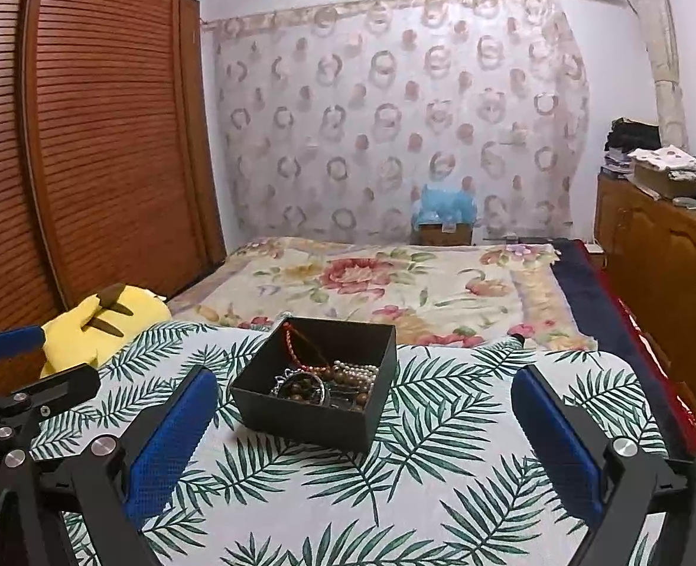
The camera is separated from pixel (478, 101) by 1.81 metres.
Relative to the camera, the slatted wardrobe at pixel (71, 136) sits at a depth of 0.75 metres.
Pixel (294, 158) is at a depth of 2.19 metres.
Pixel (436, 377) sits 0.37 metres from the camera.
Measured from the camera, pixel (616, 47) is 1.39 metres away.
